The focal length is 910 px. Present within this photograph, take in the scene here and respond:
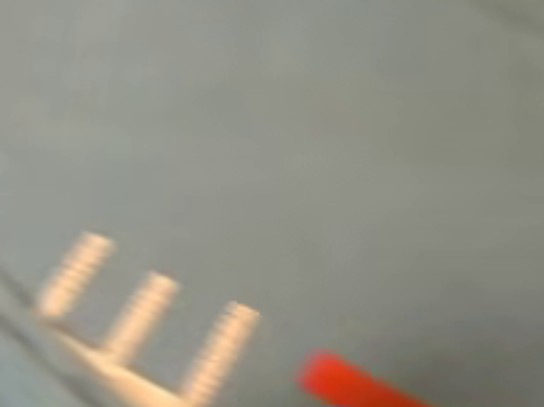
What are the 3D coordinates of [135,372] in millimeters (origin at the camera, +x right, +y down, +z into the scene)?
(-22, 27, 148)

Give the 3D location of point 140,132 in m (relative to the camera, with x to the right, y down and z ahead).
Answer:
(-0.023, -0.012, 0.165)

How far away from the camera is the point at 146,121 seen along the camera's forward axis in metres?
0.165

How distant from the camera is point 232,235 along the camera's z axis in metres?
0.156

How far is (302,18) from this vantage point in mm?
172

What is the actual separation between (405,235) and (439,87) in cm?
2.9

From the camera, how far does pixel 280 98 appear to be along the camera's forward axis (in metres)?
0.165

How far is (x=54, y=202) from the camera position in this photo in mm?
160

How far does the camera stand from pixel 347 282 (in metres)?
0.151

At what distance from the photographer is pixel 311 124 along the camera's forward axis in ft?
0.534

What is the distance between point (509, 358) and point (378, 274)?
0.026 m

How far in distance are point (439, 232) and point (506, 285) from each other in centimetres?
1.4

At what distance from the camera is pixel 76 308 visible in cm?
15.3

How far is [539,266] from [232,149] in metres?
0.057

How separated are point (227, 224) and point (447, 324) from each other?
0.135 ft

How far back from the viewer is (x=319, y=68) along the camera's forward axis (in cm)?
16.7

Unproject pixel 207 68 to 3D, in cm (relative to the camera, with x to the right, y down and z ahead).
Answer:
(-1.1, -2.4, 16.9)

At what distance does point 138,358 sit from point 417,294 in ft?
0.154
